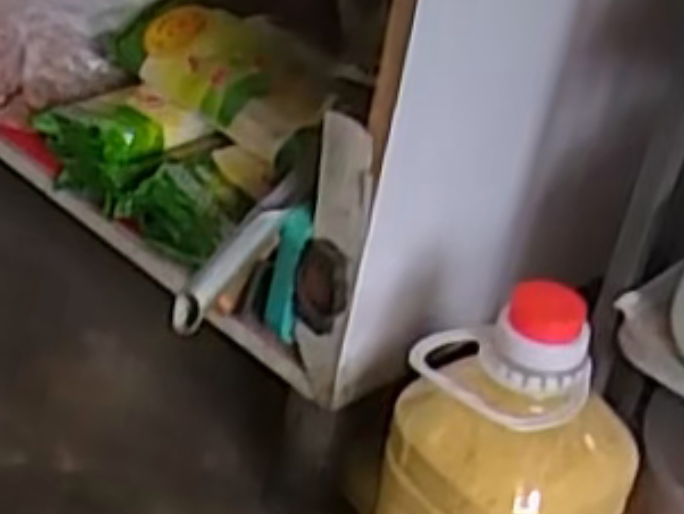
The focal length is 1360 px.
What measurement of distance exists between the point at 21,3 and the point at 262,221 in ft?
1.202

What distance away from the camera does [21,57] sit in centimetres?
102.6

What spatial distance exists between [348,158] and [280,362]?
0.554 ft

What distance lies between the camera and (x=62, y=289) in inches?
42.47

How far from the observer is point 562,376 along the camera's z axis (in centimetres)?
71.8

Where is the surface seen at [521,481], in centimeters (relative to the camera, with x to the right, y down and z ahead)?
(9.0, 11.6, 73.0)

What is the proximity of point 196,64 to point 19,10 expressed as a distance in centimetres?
17.9

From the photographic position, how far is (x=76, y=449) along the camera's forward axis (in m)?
0.940

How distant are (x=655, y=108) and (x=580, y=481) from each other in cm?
26.2

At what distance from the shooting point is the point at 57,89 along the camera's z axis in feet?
3.369

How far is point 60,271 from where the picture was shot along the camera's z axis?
1103mm

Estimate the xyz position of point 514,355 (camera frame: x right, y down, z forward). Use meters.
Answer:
(0.086, 0.050, 0.721)

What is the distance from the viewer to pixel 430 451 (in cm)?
75.1

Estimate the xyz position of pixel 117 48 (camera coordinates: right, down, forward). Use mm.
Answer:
(-170, -158, 1016)

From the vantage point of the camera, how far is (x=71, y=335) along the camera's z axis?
1.024 meters

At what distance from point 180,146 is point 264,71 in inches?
3.10

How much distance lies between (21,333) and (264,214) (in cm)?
30.6

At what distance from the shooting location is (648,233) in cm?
78.2
